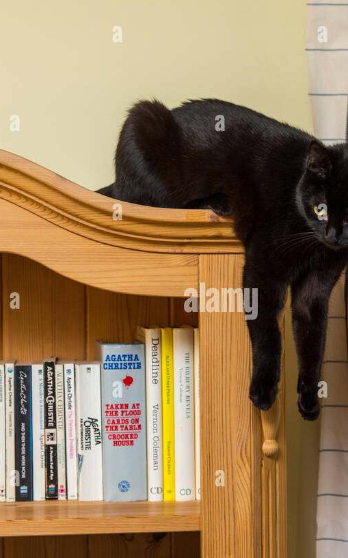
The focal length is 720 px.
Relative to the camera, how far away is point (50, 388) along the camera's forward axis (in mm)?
1060

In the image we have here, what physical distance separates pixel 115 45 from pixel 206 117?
1.22 feet

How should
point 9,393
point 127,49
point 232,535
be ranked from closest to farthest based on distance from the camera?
point 232,535
point 9,393
point 127,49

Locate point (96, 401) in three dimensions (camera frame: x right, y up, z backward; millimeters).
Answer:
(-112, -180, -1051)

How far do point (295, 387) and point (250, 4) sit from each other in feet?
2.26

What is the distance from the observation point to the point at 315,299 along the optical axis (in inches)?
36.7

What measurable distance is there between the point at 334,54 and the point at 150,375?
0.64 m

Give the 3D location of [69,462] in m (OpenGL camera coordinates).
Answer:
(-0.15, -0.27, -1.05)

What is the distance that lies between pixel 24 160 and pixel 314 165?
0.35m

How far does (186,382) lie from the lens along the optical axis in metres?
1.04

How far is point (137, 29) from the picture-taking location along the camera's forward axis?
130 cm

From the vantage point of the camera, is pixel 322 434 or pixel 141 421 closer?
pixel 141 421

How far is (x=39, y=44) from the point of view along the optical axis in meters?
1.30

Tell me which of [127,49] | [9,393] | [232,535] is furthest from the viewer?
[127,49]

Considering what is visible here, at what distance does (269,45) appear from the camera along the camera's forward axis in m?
1.32

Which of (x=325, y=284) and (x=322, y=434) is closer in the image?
(x=325, y=284)

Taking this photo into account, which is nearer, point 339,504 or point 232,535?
point 232,535

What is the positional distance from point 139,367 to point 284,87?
61 centimetres

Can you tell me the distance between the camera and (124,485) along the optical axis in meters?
1.02

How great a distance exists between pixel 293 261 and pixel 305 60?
1.80ft

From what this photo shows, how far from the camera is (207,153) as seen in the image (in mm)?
970

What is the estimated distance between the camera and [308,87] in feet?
4.10

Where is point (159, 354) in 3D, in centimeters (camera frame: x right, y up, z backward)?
(-2, -11, -104)
